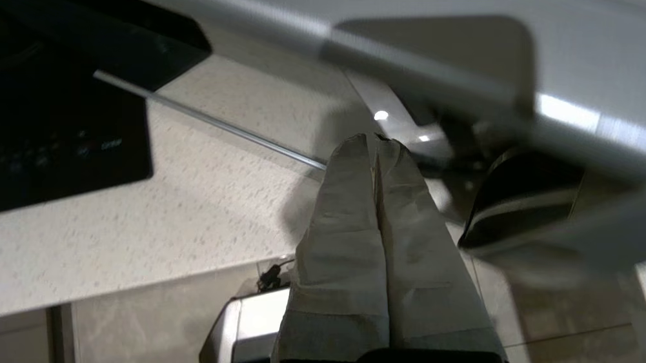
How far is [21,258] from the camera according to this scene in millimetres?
409

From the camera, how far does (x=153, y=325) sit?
1167 mm

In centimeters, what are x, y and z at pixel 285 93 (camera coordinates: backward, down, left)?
(-38.7, -8.2, 3.5)

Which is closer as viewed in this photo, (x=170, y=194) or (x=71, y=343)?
(x=170, y=194)

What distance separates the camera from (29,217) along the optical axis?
412 mm

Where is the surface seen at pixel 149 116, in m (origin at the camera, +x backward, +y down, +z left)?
(-0.404, -0.063, 0.168)

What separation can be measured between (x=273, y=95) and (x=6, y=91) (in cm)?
28.6

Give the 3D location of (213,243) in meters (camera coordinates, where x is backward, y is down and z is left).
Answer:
(-0.381, 0.056, 0.099)

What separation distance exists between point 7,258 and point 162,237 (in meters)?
0.164

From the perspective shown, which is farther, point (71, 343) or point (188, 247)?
point (71, 343)

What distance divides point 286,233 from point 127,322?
3.344 ft

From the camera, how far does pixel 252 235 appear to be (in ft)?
1.235

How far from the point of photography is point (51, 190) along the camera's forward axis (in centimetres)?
40.9

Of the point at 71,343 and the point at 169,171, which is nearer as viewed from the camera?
the point at 169,171

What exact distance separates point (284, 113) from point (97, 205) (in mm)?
201

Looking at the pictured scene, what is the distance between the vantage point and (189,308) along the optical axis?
115.7cm

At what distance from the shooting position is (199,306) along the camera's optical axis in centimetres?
115.5

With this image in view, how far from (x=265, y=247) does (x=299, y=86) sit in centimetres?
15.1

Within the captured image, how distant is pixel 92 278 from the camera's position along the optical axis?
0.394 metres

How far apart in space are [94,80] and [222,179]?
16.9cm

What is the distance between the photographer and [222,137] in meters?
0.392
